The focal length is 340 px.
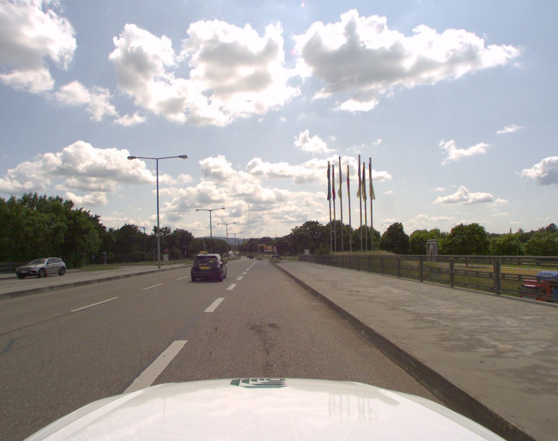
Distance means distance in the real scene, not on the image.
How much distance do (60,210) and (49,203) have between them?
4.74ft

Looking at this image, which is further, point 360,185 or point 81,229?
point 360,185

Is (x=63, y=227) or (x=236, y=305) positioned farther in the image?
(x=63, y=227)

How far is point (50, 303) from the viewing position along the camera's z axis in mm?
9311

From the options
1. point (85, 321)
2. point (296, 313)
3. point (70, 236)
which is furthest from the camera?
point (70, 236)

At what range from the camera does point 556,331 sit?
5211mm

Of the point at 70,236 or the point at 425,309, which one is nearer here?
the point at 425,309

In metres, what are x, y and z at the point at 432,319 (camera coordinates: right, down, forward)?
(2.80, 1.81, 6.31)

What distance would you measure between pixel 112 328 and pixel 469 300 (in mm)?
8127

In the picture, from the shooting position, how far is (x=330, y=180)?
70896 mm

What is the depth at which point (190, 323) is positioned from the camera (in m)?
6.93

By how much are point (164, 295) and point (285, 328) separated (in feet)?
21.1

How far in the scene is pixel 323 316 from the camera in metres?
7.73

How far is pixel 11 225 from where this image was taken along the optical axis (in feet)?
107

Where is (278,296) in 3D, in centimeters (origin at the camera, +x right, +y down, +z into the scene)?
(-3, 261, 1155)

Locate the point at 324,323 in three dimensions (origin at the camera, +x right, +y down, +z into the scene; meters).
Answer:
(0.95, 2.15, 7.05)

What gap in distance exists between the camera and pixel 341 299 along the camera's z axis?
9.15m

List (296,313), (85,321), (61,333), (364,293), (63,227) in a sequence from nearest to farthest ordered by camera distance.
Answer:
1. (61,333)
2. (85,321)
3. (296,313)
4. (364,293)
5. (63,227)

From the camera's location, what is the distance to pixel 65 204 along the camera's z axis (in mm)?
43871

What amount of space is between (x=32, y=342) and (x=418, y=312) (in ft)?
23.7

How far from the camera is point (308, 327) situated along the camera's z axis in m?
6.66

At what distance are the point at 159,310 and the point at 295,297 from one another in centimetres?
470

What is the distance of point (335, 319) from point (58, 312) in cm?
682
